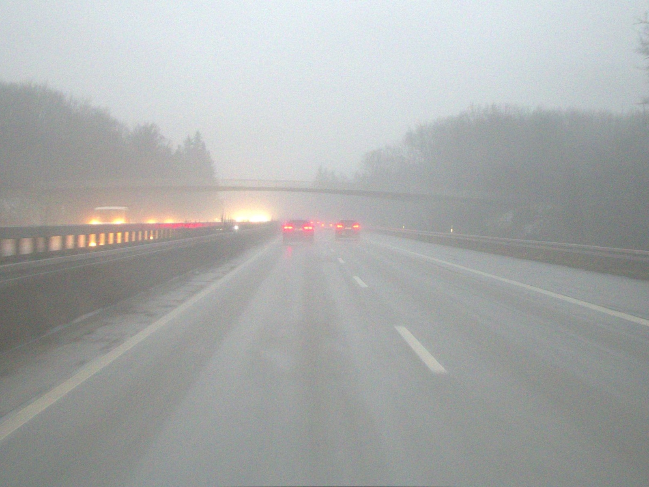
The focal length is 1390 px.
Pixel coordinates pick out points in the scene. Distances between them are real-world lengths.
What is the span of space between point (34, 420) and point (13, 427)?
58 centimetres

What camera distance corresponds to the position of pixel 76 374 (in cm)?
1288

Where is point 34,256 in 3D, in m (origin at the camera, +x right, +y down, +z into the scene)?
(-4.50, 0.20, 21.61)

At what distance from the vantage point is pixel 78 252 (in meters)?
25.4

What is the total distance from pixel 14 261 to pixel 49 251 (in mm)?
2335

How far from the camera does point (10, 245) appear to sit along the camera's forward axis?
19.9 metres

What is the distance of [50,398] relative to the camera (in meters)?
11.3

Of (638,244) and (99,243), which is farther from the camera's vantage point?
(638,244)

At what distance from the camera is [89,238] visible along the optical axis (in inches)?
1045

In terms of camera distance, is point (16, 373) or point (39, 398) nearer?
point (39, 398)

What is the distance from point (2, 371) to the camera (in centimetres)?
1320

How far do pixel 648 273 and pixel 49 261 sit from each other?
1934 centimetres

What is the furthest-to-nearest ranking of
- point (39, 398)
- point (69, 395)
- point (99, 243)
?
point (99, 243), point (69, 395), point (39, 398)

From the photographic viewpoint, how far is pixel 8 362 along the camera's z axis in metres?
13.8

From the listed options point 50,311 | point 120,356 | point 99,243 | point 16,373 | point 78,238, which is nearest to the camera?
point 16,373

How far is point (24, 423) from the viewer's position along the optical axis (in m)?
10.3

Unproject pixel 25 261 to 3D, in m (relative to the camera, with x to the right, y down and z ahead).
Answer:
(-4.46, 0.27, 20.75)

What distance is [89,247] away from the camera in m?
26.6

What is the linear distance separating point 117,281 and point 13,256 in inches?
103

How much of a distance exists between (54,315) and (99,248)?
39.0 ft

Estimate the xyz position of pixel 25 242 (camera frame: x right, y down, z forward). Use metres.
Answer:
(-4.56, -0.02, 21.22)

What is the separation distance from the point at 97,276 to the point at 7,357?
8.75 meters

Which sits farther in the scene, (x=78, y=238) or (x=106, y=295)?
(x=78, y=238)
